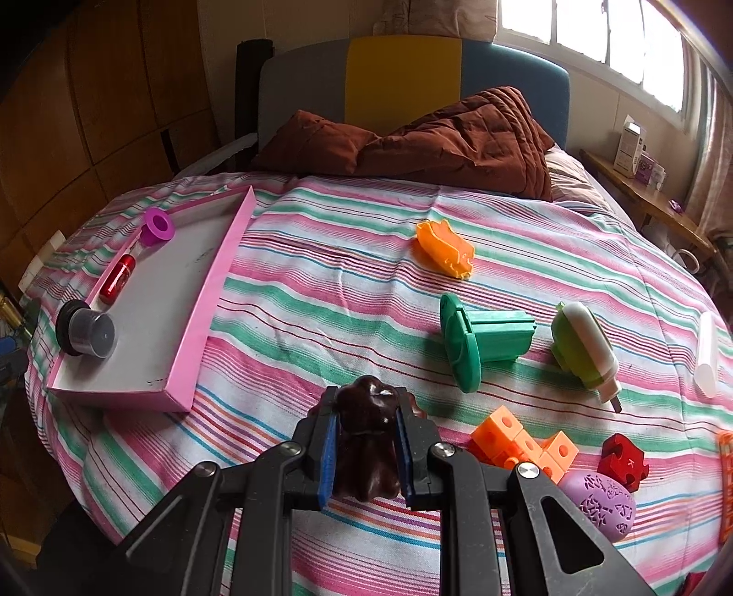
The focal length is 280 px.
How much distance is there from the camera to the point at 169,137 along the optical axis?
2.859 ft

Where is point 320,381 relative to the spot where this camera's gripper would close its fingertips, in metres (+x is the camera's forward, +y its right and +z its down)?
(0.045, -0.029, 0.002)

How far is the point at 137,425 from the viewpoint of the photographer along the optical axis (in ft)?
0.474

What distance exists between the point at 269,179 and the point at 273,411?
0.403m

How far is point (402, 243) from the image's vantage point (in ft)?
0.897

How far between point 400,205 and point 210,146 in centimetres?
144.8

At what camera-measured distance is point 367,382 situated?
0.109m

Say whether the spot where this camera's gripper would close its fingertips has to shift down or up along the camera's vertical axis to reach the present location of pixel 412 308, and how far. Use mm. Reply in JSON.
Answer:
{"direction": "up", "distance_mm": 46}

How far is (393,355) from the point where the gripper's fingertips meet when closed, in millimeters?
65

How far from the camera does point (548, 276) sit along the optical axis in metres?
0.244

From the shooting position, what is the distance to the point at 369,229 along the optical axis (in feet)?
0.957

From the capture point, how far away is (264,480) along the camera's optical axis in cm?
6.2

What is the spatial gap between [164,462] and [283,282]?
0.561 feet

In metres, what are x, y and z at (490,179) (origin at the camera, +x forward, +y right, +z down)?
(0.347, 0.185, -0.208)

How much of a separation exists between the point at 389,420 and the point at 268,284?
0.570 ft

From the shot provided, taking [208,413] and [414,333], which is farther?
[414,333]

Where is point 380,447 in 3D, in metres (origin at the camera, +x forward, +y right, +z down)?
(0.106, 0.006, 0.051)

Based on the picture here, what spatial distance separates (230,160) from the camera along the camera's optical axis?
32.90 inches

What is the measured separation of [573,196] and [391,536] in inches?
22.37

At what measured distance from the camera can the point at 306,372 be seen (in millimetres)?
180

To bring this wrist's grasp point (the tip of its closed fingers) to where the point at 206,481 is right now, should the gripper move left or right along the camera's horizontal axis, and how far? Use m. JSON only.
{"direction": "left", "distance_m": 0.044}

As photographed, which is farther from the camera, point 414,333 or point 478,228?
point 478,228

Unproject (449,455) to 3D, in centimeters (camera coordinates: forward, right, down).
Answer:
(7.5, 2.5, 4.0)

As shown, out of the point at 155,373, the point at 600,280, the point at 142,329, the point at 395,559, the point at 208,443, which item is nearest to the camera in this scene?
the point at 395,559

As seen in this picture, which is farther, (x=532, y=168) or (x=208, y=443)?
(x=532, y=168)

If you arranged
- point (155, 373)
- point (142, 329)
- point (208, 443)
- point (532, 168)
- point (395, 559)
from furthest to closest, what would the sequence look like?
point (532, 168), point (142, 329), point (155, 373), point (208, 443), point (395, 559)

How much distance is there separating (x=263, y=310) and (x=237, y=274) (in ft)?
0.210
